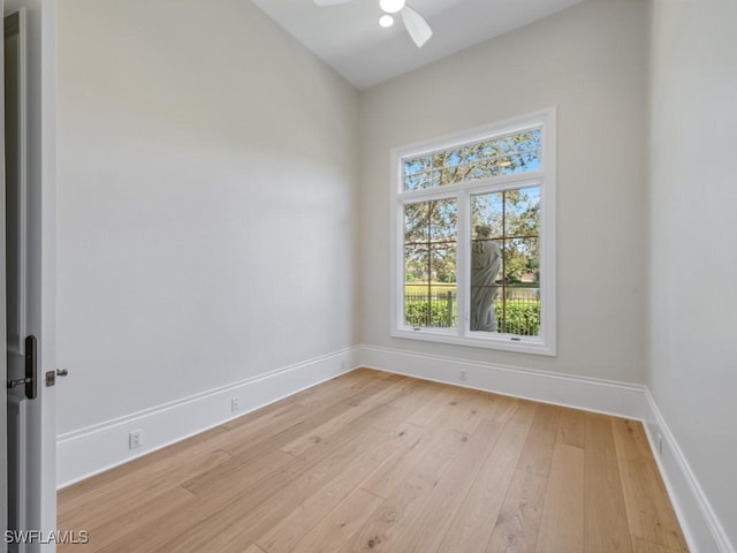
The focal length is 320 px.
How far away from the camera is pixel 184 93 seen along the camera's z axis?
8.19ft

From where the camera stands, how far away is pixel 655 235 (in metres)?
2.37

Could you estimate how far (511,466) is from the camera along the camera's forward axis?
2.12 meters

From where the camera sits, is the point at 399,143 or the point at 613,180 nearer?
the point at 613,180

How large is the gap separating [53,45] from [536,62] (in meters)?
3.74

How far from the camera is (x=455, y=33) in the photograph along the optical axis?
3.40m

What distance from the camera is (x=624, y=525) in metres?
1.62

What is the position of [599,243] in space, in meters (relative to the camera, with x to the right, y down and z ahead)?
(2.10, -0.30, 2.93)

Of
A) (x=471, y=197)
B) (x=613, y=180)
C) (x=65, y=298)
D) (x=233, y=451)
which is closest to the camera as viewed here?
(x=65, y=298)

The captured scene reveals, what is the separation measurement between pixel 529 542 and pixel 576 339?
6.69 feet

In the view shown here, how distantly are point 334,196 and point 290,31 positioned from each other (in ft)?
5.68

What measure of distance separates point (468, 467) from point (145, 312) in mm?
2441

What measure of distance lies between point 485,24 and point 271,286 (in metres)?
3.42

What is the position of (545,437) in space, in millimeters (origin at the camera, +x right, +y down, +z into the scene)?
(1362, 1238, 2482)

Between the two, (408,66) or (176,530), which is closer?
(176,530)

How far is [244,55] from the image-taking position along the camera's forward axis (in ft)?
9.64

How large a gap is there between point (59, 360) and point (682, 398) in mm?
3470

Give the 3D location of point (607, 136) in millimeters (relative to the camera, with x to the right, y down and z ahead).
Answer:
(2144, -1255, 2891)

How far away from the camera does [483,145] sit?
363 centimetres

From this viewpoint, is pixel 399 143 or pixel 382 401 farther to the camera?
pixel 399 143

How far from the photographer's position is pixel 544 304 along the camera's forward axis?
10.5 feet

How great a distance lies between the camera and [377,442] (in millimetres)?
2422

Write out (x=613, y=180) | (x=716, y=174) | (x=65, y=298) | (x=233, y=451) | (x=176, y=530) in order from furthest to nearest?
(x=613, y=180), (x=233, y=451), (x=65, y=298), (x=176, y=530), (x=716, y=174)
